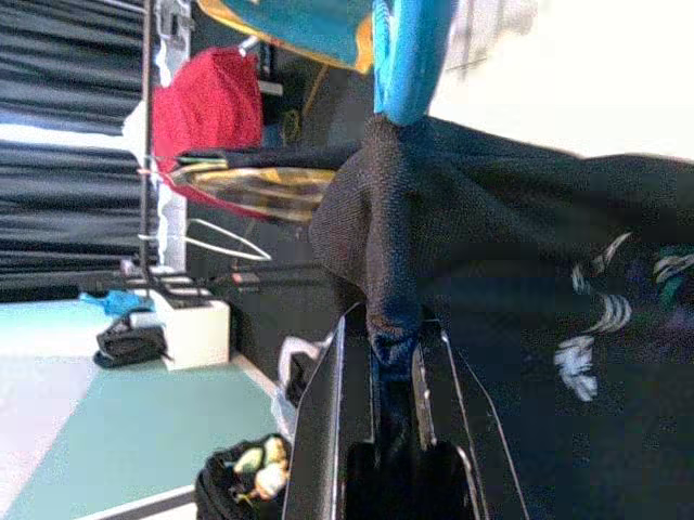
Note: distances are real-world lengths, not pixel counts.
Prompt: What is the Euclidean distance between the point at (x=343, y=429) and the point at (x=531, y=346)?
Response: Around 86 mm.

Prompt: In terms of distance from the camera, does the point at (x=372, y=222) exceed the point at (x=277, y=477)? Reply YES or NO.
Response: NO.

Prompt: depth of the point at (x=299, y=465)
Response: Around 67 mm.

Prompt: How far away from the viewer does the point at (x=531, y=346) sit?
Response: Around 131 mm.

Prompt: Depth reading at the point at (x=343, y=429)?
Response: Around 66 mm.

Prompt: Depth of the point at (x=334, y=230) from the viewer?
Response: Around 97 mm.

Prompt: How far is the point at (x=433, y=325) from me, looking through this camera?
Response: Around 88 mm.

